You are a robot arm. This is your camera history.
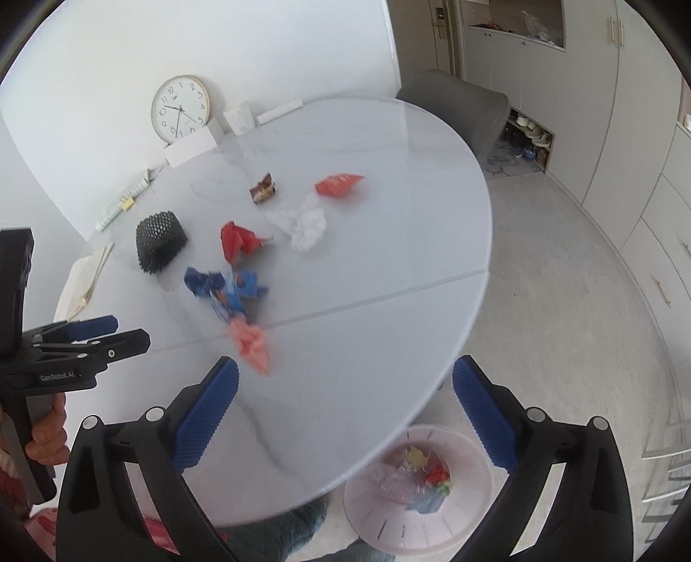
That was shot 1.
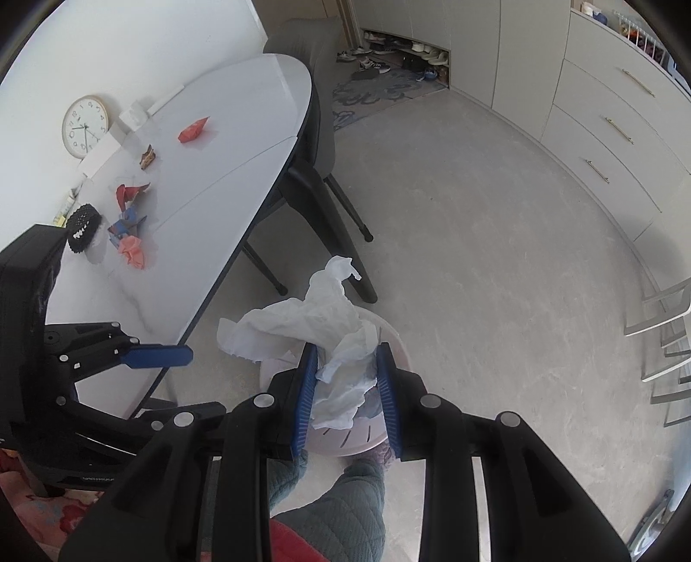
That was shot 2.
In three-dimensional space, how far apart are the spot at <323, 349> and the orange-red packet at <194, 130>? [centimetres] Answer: 46.1 cm
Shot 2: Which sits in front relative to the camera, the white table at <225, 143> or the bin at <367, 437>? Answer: the white table
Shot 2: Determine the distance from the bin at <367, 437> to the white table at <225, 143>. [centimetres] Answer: 52.5 cm
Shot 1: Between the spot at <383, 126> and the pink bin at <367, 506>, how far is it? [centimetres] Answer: 78.8 cm
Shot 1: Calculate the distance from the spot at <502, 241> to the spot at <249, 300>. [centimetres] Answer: 126.2 cm
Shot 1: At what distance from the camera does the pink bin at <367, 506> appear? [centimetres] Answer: 38.2 cm
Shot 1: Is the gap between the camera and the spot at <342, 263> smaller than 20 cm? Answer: no
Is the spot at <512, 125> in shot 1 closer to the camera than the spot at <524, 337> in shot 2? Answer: no
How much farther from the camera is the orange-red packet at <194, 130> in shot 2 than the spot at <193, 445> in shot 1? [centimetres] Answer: 29.2 cm
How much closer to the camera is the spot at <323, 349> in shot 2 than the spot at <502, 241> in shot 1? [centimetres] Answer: 103.6 cm
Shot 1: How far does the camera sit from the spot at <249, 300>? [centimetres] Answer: 28.8 cm
